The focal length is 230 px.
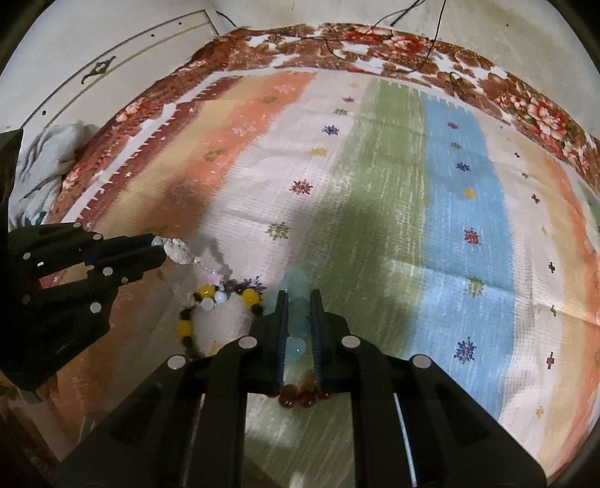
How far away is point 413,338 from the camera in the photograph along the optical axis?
5.96 inches

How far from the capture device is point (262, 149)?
273mm

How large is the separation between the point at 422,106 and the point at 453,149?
0.416 feet

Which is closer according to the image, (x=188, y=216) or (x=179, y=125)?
(x=188, y=216)

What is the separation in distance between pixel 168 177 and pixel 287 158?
16.5cm

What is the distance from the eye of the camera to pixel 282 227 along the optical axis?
0.212 meters

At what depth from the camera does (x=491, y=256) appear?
0.572ft

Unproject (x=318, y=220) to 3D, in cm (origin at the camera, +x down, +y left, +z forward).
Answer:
(-2.0, -1.7, 21.4)

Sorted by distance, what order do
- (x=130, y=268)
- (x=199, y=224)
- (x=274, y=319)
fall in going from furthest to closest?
(x=199, y=224) → (x=130, y=268) → (x=274, y=319)

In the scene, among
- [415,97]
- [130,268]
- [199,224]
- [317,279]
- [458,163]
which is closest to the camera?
[130,268]

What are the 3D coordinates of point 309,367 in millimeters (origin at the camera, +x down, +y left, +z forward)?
(90, -7, 149)

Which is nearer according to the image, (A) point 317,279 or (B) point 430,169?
(A) point 317,279

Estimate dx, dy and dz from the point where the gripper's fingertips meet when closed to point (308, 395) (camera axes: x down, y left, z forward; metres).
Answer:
(0.072, -0.005, 0.009)

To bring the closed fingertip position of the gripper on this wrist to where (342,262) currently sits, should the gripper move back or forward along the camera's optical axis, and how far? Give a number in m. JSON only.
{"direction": "forward", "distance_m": 0.061}

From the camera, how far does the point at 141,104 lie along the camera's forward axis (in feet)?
1.445

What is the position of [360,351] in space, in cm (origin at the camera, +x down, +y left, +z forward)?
(3.8, -2.1, 7.2)

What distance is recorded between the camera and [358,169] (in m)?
0.245

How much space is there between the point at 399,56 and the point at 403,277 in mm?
653

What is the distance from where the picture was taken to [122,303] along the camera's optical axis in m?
0.175

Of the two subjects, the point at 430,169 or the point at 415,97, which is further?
the point at 415,97

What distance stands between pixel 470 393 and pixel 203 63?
0.955 metres

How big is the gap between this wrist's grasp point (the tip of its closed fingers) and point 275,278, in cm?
6.3

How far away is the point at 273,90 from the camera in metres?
0.372

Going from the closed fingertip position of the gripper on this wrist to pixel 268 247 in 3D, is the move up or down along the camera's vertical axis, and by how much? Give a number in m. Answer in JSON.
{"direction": "up", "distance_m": 0.032}

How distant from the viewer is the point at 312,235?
0.206 m

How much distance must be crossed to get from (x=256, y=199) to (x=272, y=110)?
0.632ft

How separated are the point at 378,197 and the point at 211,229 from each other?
6.76 inches
